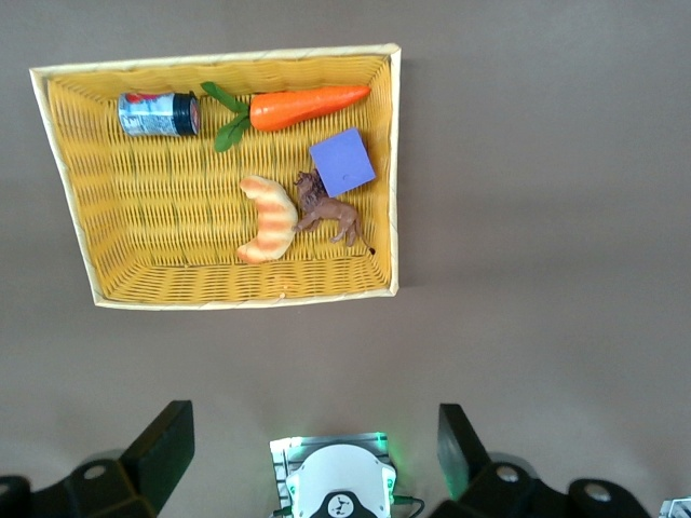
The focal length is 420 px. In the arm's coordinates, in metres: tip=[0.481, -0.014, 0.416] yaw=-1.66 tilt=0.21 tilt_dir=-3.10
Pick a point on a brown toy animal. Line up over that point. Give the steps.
Brown toy animal: pixel (320, 207)
Spot straight below the gripper: (327, 212)
Offset right in the picture: about -0.009 m
Offset up in the picture: about 0.006 m
Picture right, in the arm's axes = (cos(yaw), sin(yaw)) = (cos(-1.66), sin(-1.66)) = (-0.089, -0.996)
Picture up, in the arm's axes = (-sin(yaw), cos(yaw)) = (0.996, -0.089)
Move = offset right * picture right + offset up * picture up = -0.009 * (-0.089, -0.996) + 0.006 * (0.996, -0.089) = (0.007, 0.008) m
Goal = tip + move = (0.481, -0.014) + (0.007, 0.008) = (0.488, -0.006) m
Distance to move = sqrt(0.007^2 + 0.008^2) = 0.011 m
Already lined up (within 0.02 m)? 0.011 < 0.02, so yes
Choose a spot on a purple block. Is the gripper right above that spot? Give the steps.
Purple block: pixel (341, 159)
Spot straight below the gripper: (327, 212)
Offset right in the picture: about 0.018 m
Offset up in the picture: about 0.067 m
Picture right, in the arm's axes = (cos(yaw), sin(yaw)) = (cos(-1.66), sin(-1.66)) = (-0.089, -0.996)
Picture up, in the arm's axes = (-sin(yaw), cos(yaw)) = (0.996, -0.089)
Move = offset right * picture right + offset up * picture up = 0.018 * (-0.089, -0.996) + 0.067 * (0.996, -0.089) = (0.065, -0.024) m
Goal = tip + move = (0.481, -0.014) + (0.065, -0.024) = (0.546, -0.038) m
Distance to move = sqrt(0.065^2 + (-0.024)^2) = 0.069 m
Lined up (within 0.02 m)? 0.069 >= 0.02, so no
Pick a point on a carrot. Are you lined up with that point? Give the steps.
Carrot: pixel (272, 112)
Spot straight below the gripper: (327, 212)
Offset right in the picture: about -0.060 m
Offset up in the picture: about 0.118 m
Picture right, in the arm's axes = (cos(yaw), sin(yaw)) = (cos(-1.66), sin(-1.66)) = (-0.089, -0.996)
Picture up, in the arm's axes = (-sin(yaw), cos(yaw)) = (0.996, -0.089)
Move = offset right * picture right + offset up * picture up = -0.060 * (-0.089, -0.996) + 0.118 * (0.996, -0.089) = (0.123, 0.049) m
Goal = tip + move = (0.481, -0.014) + (0.123, 0.049) = (0.604, 0.035) m
Distance to move = sqrt(0.123^2 + 0.049^2) = 0.132 m
Lined up (within 0.02 m)? 0.132 >= 0.02, so no
